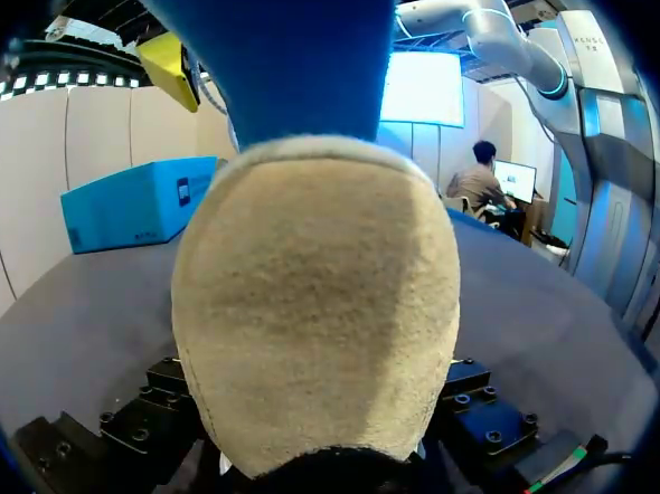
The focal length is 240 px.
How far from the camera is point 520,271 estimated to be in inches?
9.84

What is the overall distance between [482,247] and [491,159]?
194.2 centimetres

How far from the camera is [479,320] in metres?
0.17

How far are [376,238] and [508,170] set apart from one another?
272.9cm

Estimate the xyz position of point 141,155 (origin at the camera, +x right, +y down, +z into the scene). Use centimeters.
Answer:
(-193.0, -98.2, 173.8)

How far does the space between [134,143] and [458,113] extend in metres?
2.98

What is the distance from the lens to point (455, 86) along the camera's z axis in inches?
52.81

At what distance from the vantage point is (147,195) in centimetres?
29.5

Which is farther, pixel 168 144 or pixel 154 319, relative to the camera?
pixel 168 144

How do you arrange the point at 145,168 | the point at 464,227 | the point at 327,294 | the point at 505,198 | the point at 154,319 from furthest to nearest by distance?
1. the point at 505,198
2. the point at 464,227
3. the point at 145,168
4. the point at 154,319
5. the point at 327,294

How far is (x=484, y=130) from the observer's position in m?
1.94

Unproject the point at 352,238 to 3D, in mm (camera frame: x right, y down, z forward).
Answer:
(4, -2, 45)

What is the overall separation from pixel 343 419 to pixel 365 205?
0.05 meters

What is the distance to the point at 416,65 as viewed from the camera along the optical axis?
4.572ft

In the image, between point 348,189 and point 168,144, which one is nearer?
point 348,189

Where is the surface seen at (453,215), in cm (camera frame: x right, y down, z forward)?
(29.2, -7.8, 50.3)

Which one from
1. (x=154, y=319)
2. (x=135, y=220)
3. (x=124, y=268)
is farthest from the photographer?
(x=135, y=220)

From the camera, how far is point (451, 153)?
2046 millimetres

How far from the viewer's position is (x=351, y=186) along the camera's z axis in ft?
0.15

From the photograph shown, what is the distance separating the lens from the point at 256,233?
44mm

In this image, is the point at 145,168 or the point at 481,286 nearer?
the point at 481,286

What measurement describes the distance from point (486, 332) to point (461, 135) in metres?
2.52

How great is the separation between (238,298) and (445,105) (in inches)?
79.83
